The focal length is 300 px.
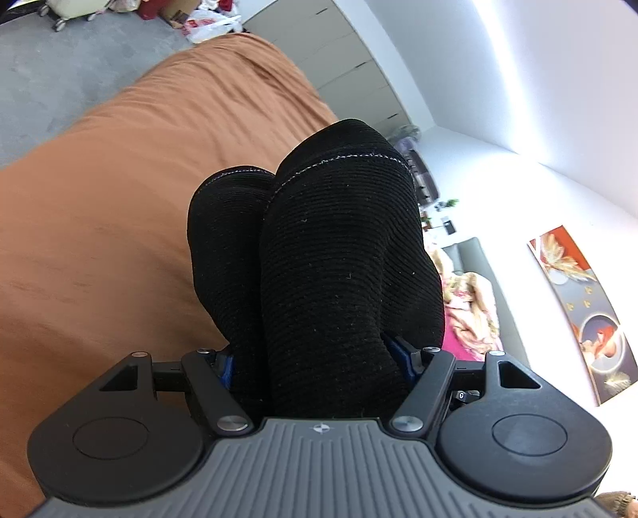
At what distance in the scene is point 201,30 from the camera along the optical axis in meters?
1.492

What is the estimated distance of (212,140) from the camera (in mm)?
347

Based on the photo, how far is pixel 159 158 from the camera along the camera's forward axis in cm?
25.5

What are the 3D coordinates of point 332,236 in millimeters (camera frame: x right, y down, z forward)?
(5, -10, 109)

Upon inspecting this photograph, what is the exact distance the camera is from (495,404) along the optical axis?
0.060 metres

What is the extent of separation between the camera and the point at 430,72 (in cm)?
249.0

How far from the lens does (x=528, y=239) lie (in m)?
1.861

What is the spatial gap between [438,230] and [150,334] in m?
2.505

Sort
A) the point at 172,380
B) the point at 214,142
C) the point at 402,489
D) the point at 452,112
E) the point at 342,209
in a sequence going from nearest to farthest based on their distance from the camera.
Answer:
the point at 402,489 → the point at 172,380 → the point at 342,209 → the point at 214,142 → the point at 452,112

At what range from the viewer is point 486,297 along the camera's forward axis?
1.508 m

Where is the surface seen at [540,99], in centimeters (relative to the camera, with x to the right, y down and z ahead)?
(172.9, -128.9, 156.8)

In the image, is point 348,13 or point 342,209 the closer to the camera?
point 342,209

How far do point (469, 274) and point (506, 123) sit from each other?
1.716 meters

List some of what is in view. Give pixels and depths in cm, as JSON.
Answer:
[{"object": "grey housing", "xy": [319, 458], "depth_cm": 5.1}]

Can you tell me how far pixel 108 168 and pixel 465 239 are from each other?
2.411 meters

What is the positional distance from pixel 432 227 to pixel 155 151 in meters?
2.469

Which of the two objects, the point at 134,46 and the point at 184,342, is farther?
the point at 134,46

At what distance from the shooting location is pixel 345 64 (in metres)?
2.688
